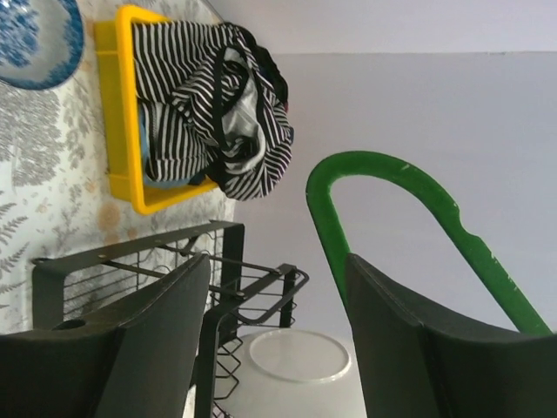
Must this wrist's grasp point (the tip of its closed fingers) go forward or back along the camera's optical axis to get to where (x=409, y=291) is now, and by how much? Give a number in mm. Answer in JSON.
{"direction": "back", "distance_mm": 53}

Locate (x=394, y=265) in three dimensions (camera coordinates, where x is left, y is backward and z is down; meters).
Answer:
(-0.248, -0.730, 0.112)

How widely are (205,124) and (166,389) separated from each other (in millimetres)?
376

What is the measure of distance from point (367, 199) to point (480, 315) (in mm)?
320

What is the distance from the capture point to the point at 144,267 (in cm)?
54.2

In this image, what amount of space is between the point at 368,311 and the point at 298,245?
2.289 feet

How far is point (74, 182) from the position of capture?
1.360 feet

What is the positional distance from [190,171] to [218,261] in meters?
0.30

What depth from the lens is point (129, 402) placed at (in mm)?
73

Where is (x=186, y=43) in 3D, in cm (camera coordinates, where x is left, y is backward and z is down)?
(11.9, -43.7, -21.9)

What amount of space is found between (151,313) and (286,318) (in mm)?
428

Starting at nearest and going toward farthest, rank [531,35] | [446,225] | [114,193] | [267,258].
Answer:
1. [446,225]
2. [114,193]
3. [531,35]
4. [267,258]

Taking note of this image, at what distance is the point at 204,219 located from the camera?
27.53 inches

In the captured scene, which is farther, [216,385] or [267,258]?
[267,258]

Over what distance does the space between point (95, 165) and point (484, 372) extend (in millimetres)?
478

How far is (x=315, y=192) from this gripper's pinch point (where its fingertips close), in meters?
0.04

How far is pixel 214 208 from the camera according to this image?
72.9 cm

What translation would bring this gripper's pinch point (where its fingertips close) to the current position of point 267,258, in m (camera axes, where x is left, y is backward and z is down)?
(0.026, -0.678, 0.090)

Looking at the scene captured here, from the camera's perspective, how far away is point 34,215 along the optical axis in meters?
0.38

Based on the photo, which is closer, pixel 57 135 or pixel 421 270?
pixel 57 135

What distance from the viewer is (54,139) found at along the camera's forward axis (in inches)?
15.07

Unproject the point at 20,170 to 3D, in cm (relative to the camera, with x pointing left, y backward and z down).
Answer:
(27.1, -35.5, -4.5)

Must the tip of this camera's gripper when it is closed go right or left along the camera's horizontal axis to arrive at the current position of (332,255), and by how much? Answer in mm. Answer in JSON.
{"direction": "right", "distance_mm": 27}

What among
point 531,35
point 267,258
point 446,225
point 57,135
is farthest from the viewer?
point 267,258

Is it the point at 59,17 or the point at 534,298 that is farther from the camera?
the point at 534,298

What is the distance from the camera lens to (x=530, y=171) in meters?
0.65

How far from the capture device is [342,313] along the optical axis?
762 mm
